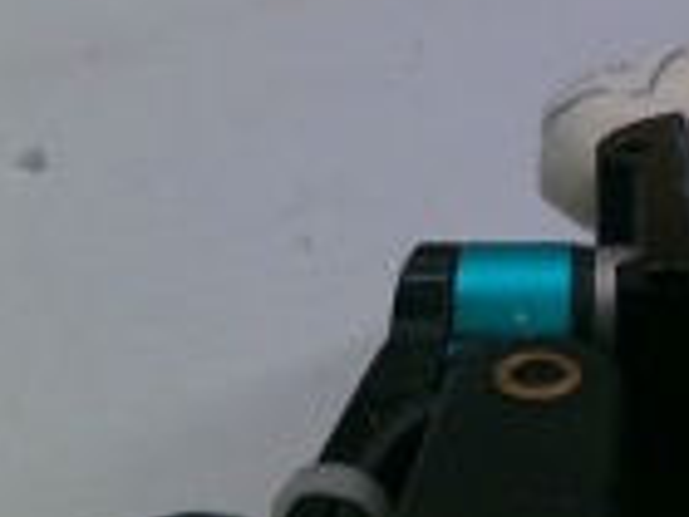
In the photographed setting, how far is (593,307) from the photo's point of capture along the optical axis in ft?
0.27

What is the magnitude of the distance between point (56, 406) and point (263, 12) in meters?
0.11

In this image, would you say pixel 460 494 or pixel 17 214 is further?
pixel 17 214

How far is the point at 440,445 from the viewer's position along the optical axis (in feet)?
0.22

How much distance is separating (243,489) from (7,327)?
0.177 ft

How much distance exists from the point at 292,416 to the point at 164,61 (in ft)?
0.32

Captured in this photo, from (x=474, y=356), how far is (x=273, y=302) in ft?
0.44

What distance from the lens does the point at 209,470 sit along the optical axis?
0.18 metres

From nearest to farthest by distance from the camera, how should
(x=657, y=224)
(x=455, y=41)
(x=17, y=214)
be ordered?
(x=657, y=224) < (x=17, y=214) < (x=455, y=41)

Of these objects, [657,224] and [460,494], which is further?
[657,224]

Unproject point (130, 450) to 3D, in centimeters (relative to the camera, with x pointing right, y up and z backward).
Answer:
(-3.3, -3.0, -18.8)

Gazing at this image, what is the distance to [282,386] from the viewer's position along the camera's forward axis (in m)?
0.19

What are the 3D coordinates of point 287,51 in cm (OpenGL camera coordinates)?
(-1.2, 4.7, -25.0)

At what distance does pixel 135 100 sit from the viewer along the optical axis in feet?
0.79

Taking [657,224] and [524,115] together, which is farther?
[524,115]

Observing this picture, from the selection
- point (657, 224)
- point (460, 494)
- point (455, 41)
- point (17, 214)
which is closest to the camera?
point (460, 494)

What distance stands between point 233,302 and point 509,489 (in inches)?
5.80

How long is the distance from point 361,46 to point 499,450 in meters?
0.20

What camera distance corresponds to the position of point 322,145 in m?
0.23

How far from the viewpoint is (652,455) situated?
0.08 m

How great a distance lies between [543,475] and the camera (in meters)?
0.06

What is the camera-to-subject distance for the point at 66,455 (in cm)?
18.9

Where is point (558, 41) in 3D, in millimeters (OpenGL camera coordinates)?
(50, 51, -248)
